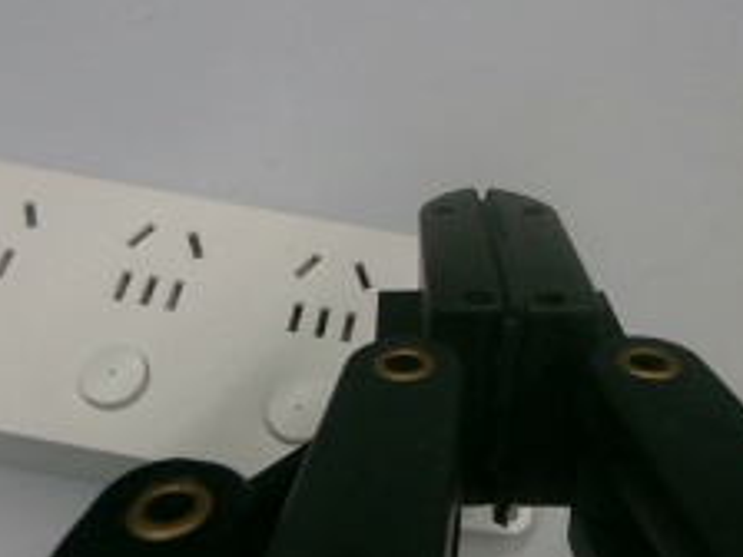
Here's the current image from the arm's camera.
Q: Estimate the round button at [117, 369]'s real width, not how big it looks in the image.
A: Around 1.5 centimetres, I'd say.
